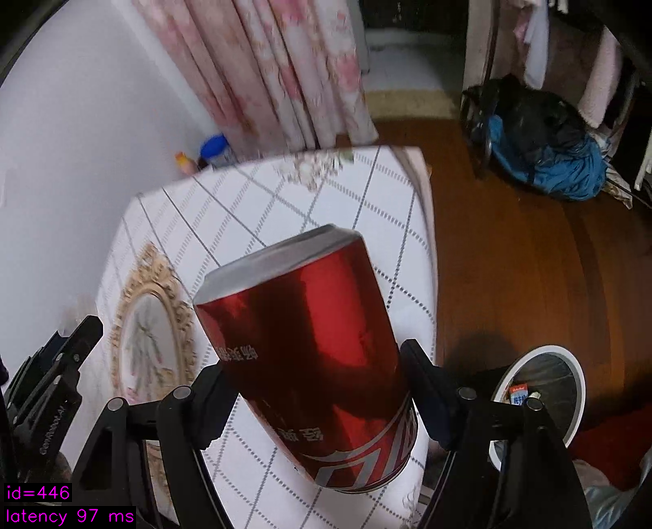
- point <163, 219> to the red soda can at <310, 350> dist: 40.0 centimeters
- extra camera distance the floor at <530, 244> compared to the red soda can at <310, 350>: 52.6 centimeters
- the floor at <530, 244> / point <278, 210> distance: 78.3 centimeters
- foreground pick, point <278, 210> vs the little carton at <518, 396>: point <278, 210>
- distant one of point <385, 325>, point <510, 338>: point <510, 338>
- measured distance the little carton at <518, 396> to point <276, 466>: 55.6 centimeters
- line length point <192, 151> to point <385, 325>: 119.4 centimeters
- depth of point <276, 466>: 19.1 centimeters
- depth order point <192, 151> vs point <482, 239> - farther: point <192, 151>
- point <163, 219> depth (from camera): 35.4 centimeters
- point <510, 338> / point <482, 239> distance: 30.7 centimeters
